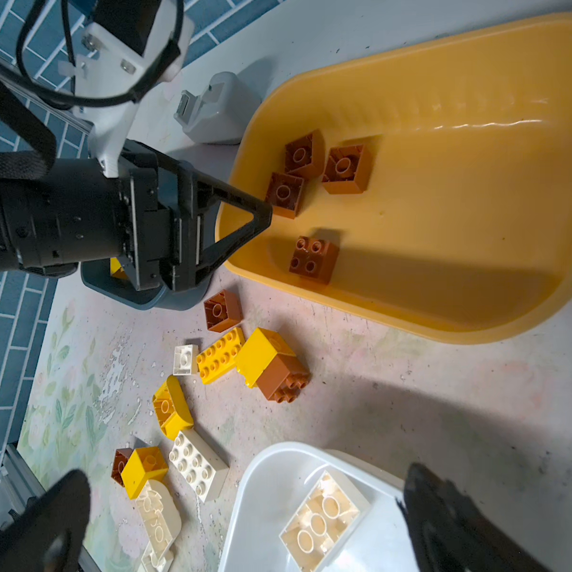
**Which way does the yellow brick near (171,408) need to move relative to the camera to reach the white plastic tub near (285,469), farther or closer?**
closer

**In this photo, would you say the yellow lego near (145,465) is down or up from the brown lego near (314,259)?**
down

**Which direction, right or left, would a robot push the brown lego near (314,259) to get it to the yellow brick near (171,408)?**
left

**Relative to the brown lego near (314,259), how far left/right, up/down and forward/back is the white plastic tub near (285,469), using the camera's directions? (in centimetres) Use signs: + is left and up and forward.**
2.9, -15.0, -3.4

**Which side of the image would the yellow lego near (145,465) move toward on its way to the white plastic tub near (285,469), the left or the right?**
right

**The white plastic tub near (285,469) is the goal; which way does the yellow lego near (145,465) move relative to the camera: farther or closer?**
closer

